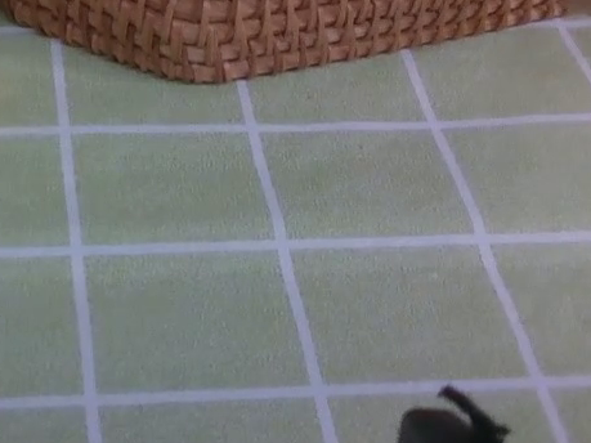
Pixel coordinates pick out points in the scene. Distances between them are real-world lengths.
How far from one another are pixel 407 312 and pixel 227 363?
45 mm

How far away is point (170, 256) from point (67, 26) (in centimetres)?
7.6

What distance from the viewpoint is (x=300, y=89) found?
12.35 inches

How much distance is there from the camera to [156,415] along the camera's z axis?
0.783 feet

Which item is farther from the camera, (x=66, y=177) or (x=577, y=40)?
(x=577, y=40)

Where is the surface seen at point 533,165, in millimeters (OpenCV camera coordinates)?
(59, -14, 311)

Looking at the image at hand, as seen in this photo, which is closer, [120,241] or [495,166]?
[120,241]

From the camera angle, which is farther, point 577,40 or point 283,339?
point 577,40

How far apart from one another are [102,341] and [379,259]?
7.0cm

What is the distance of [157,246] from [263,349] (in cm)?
3.5

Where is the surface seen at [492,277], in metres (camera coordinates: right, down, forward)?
(0.045, 0.013, 0.282)

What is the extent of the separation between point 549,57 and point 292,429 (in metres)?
0.150

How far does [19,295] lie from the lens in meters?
0.251

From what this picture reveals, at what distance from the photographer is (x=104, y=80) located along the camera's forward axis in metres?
0.302

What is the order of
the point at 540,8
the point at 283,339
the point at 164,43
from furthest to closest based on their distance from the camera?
the point at 540,8 → the point at 164,43 → the point at 283,339

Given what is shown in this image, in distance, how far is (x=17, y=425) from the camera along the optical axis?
23.0 cm

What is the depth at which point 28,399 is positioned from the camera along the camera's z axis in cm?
23.4

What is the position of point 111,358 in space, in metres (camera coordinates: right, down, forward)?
(-0.039, 0.029, 0.245)

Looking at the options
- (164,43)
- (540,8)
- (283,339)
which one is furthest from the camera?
(540,8)

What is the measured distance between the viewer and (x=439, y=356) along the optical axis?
10.41 inches

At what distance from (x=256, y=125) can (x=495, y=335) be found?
7.9cm

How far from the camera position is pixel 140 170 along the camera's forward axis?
11.16 inches

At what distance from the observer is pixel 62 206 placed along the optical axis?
0.270m
